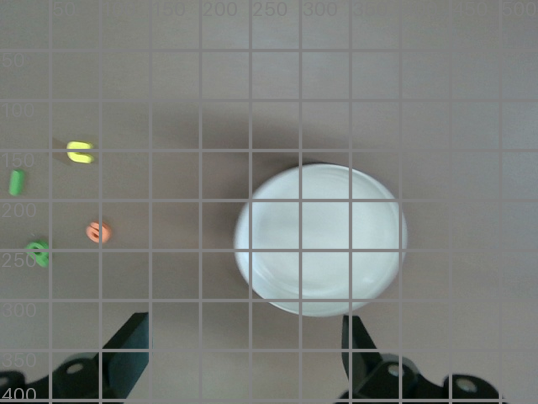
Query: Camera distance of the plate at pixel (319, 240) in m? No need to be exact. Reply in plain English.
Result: The depth at the plate at pixel (319, 240) is 0.41 metres.
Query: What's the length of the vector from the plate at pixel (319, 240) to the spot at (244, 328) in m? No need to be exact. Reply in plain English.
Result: The direct distance between the plate at pixel (319, 240) and the spot at (244, 328) works out to 0.17 metres.
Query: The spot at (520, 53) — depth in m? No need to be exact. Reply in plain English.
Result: Relative to the camera, the spot at (520, 53) sits at a depth of 0.34 metres.
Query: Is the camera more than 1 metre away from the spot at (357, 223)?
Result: no
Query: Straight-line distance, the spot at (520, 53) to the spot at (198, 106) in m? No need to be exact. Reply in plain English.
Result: From the spot at (520, 53) to the spot at (198, 106) it is 0.35 metres.
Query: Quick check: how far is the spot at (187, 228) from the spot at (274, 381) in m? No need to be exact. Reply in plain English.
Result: The spot at (187, 228) and the spot at (274, 381) are 0.27 metres apart.
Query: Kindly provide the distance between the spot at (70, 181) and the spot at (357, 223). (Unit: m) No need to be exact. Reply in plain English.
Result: The vector from the spot at (70, 181) to the spot at (357, 223) has a length of 0.35 metres.
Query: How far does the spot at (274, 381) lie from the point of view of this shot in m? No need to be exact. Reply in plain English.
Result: As far as I can tell, the spot at (274, 381) is 0.49 metres from the camera.
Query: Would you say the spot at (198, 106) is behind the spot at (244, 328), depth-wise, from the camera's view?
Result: no
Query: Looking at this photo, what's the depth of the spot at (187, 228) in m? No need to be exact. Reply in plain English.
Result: Looking through the camera, the spot at (187, 228) is about 0.41 metres away.
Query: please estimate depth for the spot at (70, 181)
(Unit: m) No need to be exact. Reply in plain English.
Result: The depth at the spot at (70, 181) is 0.39 metres.
